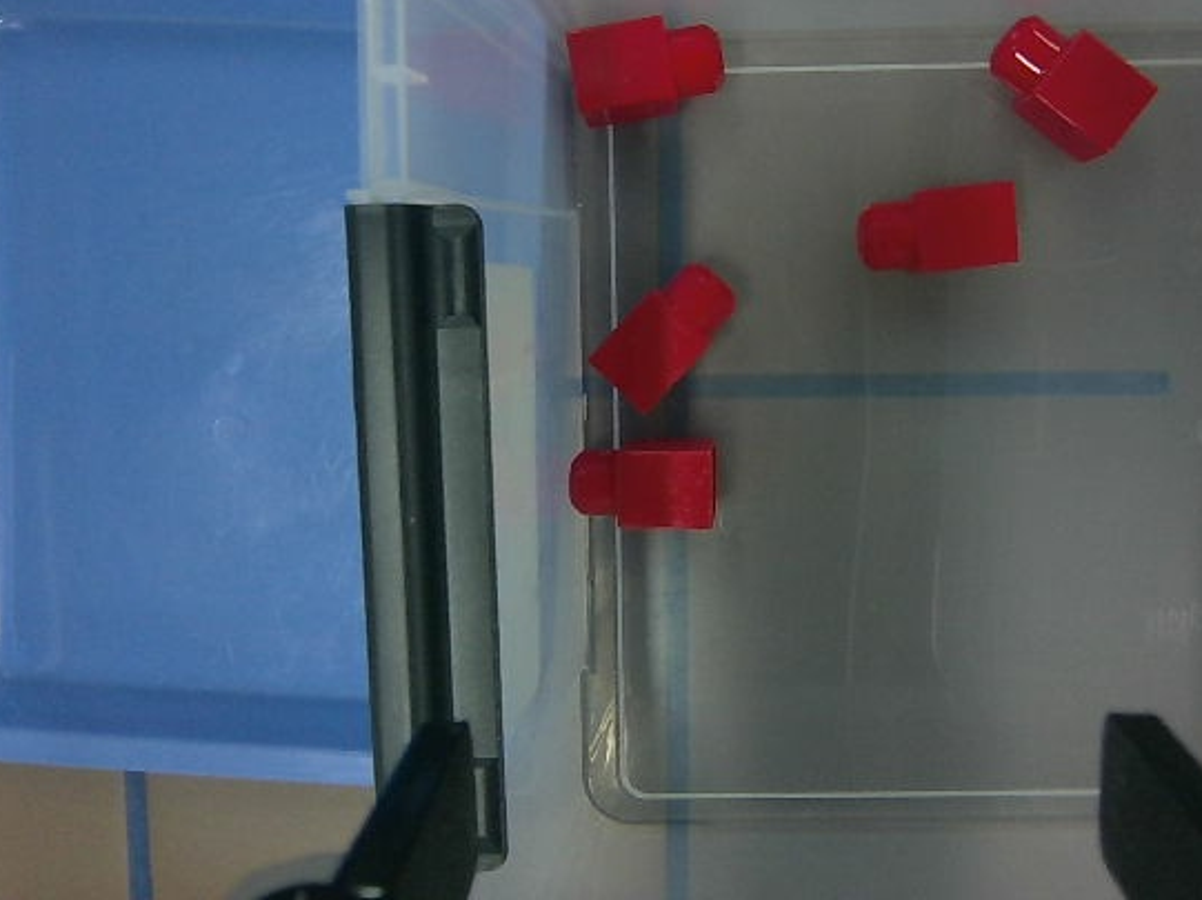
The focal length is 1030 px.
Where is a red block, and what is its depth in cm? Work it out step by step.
Position in the image: (1078, 90)
Edge pixels: (1007, 36), (1127, 130)
Apparent size = √((1127 - 1007)² + (130 - 36)²) = 152 px
True size ≈ 5.7 cm
Distance = focal length × true size / apparent size = 1030 × 5.7 / 152 = 38.6 cm
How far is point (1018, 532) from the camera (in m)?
0.429
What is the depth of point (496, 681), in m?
0.271
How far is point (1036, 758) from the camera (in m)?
0.436
